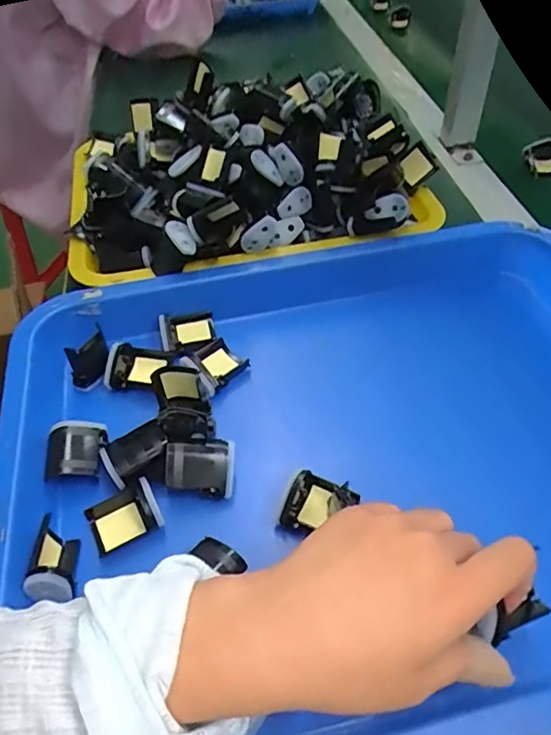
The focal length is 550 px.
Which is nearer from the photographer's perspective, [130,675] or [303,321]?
[130,675]

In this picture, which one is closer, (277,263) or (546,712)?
(546,712)

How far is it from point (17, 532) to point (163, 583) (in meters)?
0.13

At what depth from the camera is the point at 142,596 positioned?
213mm

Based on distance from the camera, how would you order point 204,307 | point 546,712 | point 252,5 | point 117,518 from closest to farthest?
point 546,712
point 117,518
point 204,307
point 252,5

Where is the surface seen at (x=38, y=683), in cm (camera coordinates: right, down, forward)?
(-8.5, 11.3, 19.8)

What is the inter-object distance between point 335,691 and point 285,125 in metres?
0.47

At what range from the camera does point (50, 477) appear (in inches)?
13.38

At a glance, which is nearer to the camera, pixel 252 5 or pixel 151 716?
pixel 151 716

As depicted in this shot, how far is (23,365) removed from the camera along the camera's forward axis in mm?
369

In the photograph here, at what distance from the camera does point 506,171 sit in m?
0.61

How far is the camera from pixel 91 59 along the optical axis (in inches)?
32.84

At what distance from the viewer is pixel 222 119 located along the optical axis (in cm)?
48.0

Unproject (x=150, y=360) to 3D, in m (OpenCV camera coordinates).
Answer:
(-0.095, -0.005, 0.419)

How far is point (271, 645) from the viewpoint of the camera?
7.71 inches

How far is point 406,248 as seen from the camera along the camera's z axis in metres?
0.44

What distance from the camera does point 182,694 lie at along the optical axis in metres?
0.20

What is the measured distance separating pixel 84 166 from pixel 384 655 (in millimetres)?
517

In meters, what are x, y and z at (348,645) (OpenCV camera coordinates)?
(0.027, 0.101, 0.200)

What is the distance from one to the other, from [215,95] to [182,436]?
32.2 centimetres

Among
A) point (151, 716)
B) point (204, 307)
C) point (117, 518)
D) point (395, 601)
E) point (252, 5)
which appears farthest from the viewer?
point (252, 5)

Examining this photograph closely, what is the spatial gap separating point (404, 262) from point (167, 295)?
190mm

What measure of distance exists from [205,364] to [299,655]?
0.25 meters
